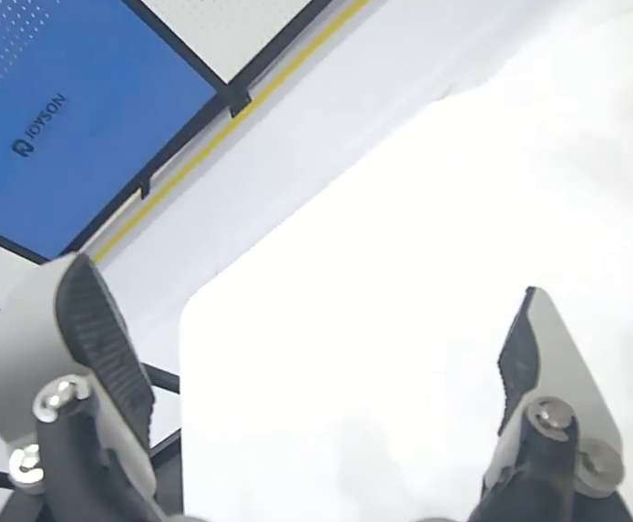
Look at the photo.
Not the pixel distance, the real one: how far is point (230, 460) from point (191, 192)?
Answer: Roughly 1.93 metres.
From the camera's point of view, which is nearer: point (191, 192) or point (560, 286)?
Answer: Point (560, 286).
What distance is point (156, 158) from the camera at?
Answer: Roughly 2.32 metres.
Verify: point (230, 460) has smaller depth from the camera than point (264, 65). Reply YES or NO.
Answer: YES.
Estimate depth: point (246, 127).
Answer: Roughly 2.08 metres.
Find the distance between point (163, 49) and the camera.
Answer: Roughly 1.99 metres.
